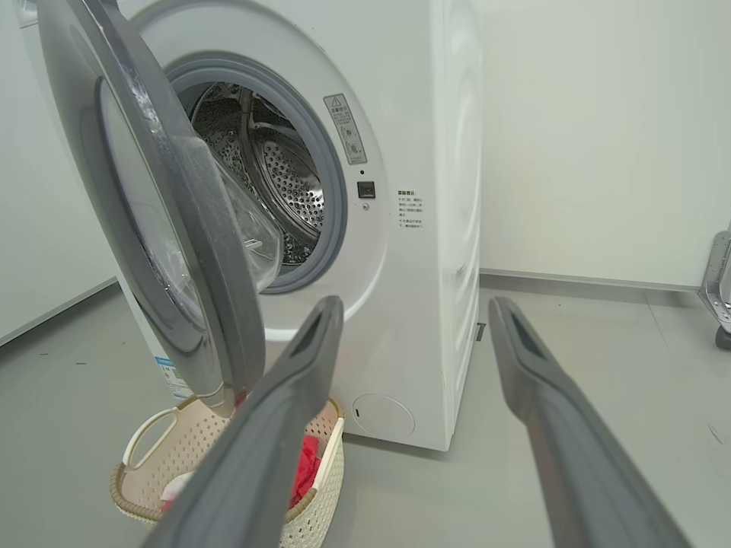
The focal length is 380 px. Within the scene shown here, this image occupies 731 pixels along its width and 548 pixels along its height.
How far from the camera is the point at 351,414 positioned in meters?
0.646

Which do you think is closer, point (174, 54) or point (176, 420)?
point (174, 54)

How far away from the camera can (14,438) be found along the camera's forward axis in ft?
2.665

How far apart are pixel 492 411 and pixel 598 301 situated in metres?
0.548

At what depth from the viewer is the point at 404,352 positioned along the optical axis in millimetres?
549

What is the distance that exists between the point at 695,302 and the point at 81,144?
1.355 meters

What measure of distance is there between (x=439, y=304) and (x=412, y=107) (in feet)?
0.773

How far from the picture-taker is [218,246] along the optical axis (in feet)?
0.916

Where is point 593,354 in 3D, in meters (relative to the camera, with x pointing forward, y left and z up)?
(0.815, -0.527, -0.185)

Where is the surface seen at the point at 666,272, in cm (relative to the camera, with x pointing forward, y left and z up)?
(89.2, -76.9, 0.6)

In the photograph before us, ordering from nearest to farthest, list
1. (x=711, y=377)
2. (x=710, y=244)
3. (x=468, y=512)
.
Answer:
(x=468, y=512), (x=711, y=377), (x=710, y=244)

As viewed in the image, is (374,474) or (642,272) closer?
(374,474)

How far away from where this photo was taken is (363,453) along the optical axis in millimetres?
665

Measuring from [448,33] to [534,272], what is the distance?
0.796 metres

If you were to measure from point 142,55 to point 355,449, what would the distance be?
2.065 ft

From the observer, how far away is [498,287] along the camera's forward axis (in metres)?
1.166

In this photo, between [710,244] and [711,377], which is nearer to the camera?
[711,377]

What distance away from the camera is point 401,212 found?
0.456 m

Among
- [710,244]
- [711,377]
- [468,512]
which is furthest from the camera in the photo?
[710,244]

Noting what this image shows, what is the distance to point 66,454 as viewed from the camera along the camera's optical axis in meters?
0.758

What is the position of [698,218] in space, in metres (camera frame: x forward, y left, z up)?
(0.803, -0.768, 0.133)

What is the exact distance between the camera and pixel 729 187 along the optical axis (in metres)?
0.740

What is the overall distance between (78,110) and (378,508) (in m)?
0.696
